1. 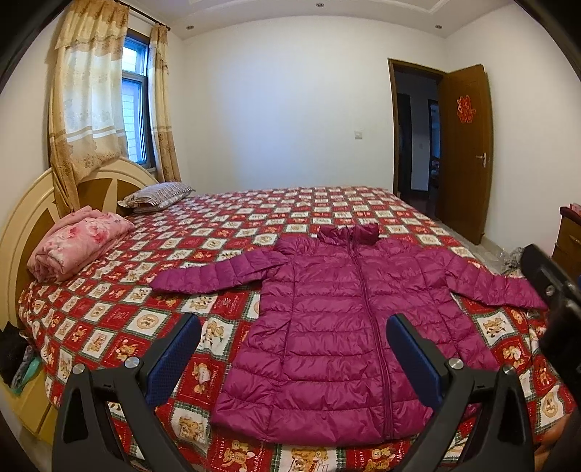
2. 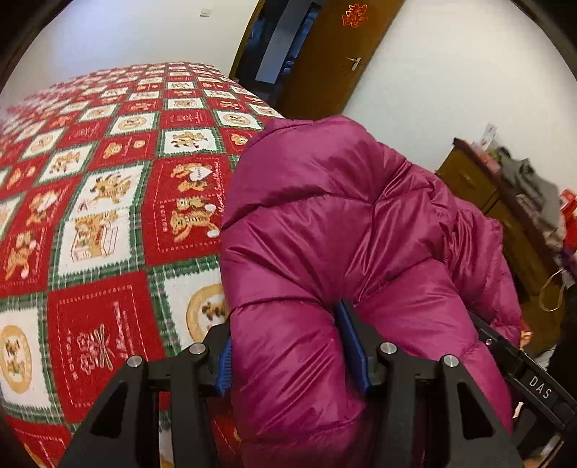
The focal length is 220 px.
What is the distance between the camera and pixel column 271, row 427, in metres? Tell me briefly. The depth is 0.06 m.
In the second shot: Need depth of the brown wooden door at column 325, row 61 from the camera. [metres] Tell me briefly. Roughly 1.64 m.
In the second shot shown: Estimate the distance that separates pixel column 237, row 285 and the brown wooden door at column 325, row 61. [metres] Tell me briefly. Around 2.47 m, point to point.
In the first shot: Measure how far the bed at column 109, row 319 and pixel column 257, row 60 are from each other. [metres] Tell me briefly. Roughly 2.49 m.
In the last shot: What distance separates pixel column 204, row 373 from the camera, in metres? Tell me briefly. 0.06 m from the camera.
